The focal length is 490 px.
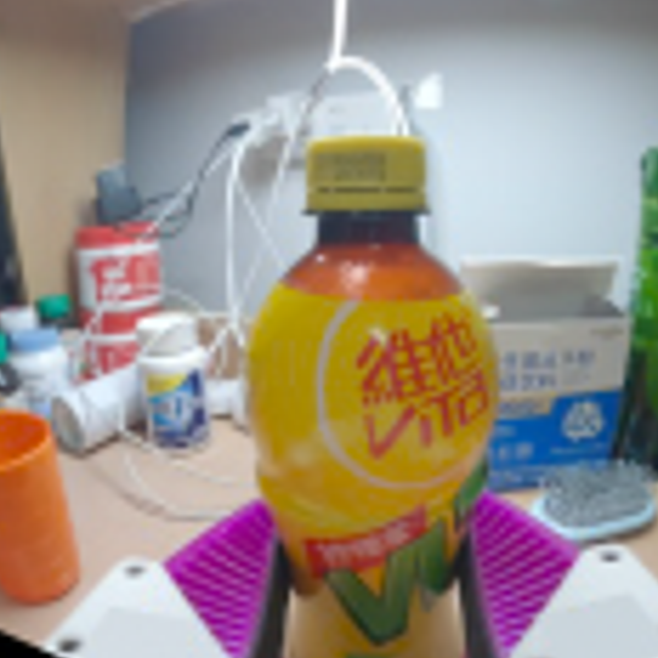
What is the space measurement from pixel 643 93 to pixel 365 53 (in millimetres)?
317

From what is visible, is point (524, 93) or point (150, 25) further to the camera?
point (150, 25)

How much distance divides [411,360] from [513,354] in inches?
9.55

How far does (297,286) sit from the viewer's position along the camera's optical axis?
9.1 centimetres

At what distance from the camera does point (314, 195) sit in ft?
0.299

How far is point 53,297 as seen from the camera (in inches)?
19.21

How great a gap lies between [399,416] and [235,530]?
2.40 inches

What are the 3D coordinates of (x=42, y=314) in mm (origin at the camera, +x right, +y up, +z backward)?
(-314, 10, -476)

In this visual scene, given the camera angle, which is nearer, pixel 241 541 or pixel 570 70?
pixel 241 541

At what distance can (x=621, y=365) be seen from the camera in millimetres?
305

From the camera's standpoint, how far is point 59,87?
1.522ft

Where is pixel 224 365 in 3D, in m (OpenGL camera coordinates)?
(-0.112, -0.040, -0.517)

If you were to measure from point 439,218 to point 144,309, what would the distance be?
339 mm

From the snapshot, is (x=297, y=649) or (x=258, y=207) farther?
(x=258, y=207)

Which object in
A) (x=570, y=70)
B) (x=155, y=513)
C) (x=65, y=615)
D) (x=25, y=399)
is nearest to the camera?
(x=65, y=615)

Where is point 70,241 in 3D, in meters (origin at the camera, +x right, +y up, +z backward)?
(-0.314, 0.099, -0.534)

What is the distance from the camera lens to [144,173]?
0.656 m

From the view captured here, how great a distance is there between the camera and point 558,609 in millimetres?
74

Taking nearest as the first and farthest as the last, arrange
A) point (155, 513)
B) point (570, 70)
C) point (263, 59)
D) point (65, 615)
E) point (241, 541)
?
point (241, 541)
point (65, 615)
point (155, 513)
point (570, 70)
point (263, 59)

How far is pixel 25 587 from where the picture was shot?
0.200 metres

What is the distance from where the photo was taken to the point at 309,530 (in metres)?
0.098

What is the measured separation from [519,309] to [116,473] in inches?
13.08

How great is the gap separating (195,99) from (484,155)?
38.5cm
